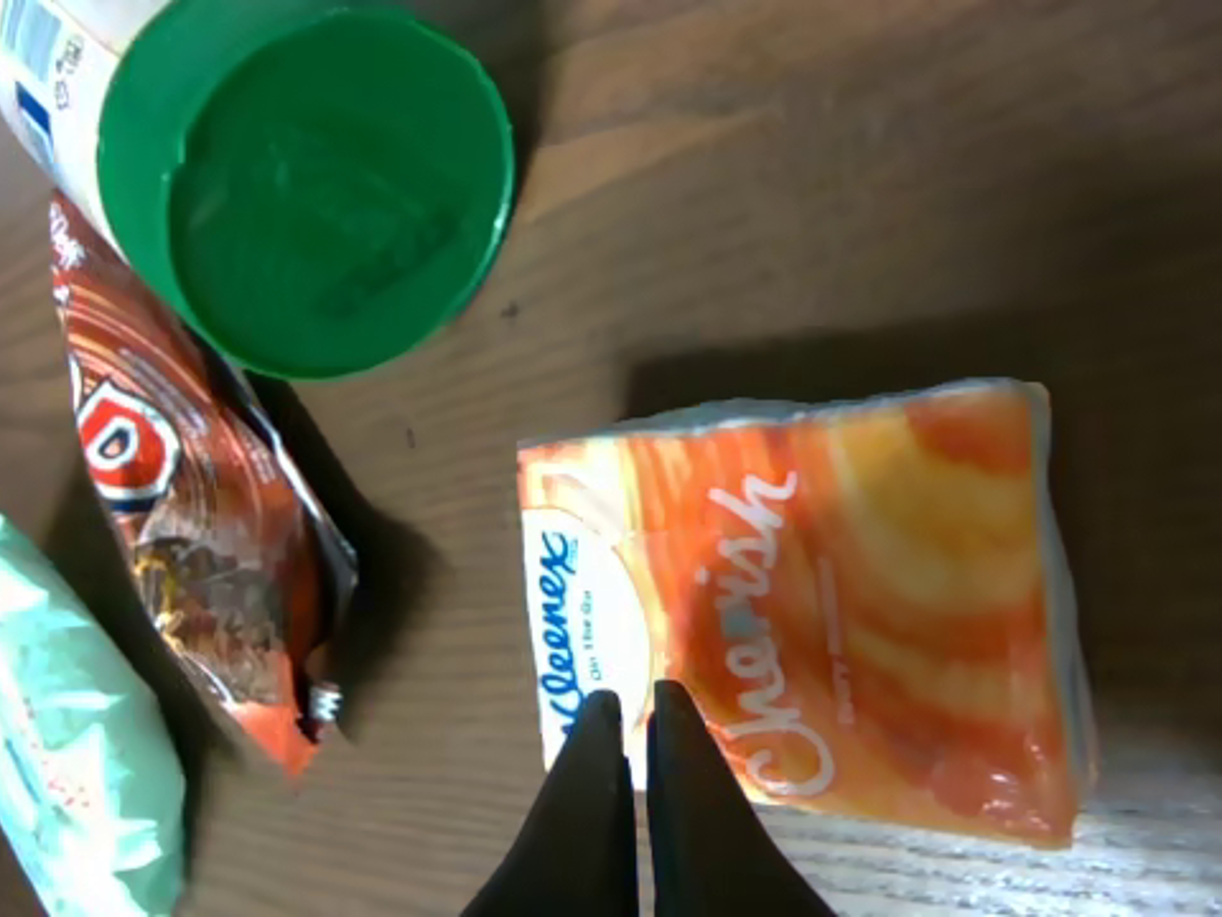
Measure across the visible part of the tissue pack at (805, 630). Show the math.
Physical size ~ 5.0 cm
Edges: (785, 404), (822, 810)
Size in pixels = sqrt((822 - 785)**2 + (810 - 404)**2) = 408 px
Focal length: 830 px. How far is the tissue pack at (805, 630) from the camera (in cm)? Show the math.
Depth = focal length * physical size / size in pixels = 830 * 5.0 / 408 = 10.2 cm
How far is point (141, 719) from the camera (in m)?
0.23
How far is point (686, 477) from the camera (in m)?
0.11
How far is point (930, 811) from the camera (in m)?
0.10
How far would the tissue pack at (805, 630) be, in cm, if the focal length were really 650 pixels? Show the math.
Depth = focal length * physical size / size in pixels = 650 * 5.0 / 408 = 8.0 cm
